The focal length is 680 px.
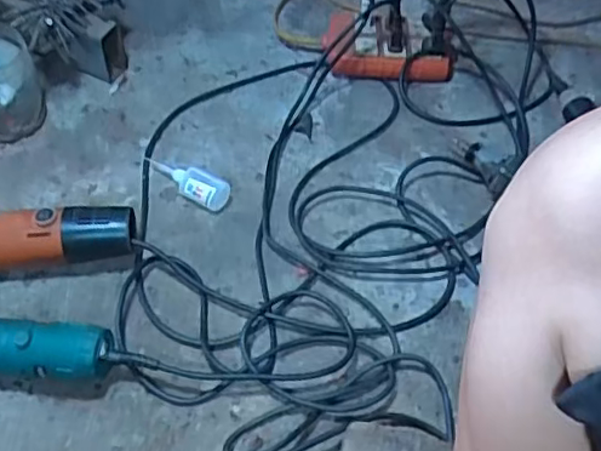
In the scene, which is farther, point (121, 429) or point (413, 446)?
point (121, 429)

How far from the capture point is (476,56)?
37.68 inches

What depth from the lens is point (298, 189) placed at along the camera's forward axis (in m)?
0.82

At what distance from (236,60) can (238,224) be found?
295 millimetres

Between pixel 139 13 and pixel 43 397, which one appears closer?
pixel 43 397

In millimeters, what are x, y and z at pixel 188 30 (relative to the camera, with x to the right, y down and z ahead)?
(-169, -292, 1008)

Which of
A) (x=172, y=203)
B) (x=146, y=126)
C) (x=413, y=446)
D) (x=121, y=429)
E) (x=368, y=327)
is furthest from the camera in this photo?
(x=146, y=126)

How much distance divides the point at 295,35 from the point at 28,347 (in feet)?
1.91

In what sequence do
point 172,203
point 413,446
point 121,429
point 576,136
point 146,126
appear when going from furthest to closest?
point 146,126, point 172,203, point 121,429, point 413,446, point 576,136

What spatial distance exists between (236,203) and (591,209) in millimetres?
603

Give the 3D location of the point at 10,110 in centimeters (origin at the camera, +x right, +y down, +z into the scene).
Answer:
(-37.1, -14.7, 86.4)

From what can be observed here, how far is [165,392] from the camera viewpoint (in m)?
0.66

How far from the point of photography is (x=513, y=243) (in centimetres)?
28.8

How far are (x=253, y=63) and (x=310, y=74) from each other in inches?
3.34

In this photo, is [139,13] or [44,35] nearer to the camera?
[44,35]

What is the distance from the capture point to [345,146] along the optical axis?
0.87m

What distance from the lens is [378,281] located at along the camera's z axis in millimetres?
736

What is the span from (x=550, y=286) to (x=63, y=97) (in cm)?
80.3

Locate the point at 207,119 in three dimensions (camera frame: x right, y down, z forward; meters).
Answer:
(-0.122, -0.140, 0.891)

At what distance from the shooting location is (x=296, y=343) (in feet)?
2.27

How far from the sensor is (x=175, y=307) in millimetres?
722

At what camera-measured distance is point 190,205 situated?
2.628 ft

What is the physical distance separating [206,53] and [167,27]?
0.08 metres
